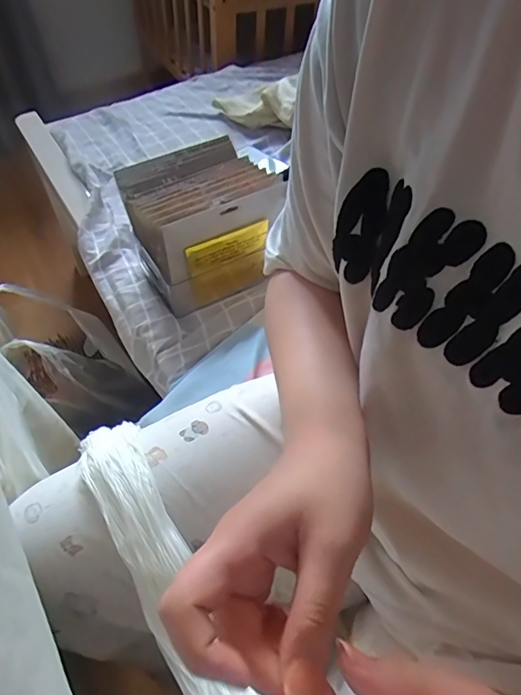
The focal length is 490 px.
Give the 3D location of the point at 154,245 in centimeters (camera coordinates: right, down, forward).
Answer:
(-14.5, -13.9, 66.8)

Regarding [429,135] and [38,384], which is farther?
[38,384]

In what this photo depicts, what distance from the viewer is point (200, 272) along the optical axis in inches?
27.51

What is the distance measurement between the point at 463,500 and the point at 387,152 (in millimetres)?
197

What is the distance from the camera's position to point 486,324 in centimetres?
24.6

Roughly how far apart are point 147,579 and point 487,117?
369mm

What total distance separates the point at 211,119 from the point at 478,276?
1.005 meters

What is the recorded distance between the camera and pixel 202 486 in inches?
16.49

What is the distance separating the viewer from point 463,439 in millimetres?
269

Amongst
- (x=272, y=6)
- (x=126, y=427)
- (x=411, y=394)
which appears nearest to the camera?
(x=411, y=394)

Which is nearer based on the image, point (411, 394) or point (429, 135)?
point (429, 135)

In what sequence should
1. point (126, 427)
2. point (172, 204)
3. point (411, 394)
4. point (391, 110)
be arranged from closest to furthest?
point (391, 110), point (411, 394), point (126, 427), point (172, 204)

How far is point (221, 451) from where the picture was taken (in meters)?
0.431

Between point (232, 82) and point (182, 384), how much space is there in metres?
0.948

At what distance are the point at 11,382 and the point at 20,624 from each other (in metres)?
0.451

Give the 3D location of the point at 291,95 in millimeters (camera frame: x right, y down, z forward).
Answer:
(69, -559, 1082)

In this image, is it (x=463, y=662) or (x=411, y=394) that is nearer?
(x=411, y=394)

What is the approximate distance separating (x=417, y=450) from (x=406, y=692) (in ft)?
0.405

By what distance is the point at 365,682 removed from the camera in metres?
0.203

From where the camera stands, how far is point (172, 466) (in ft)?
1.400

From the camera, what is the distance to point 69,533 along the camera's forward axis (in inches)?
15.83

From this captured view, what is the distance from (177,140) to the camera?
3.472ft

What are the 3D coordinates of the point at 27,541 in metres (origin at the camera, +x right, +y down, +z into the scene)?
(-0.191, 0.159, 0.400)
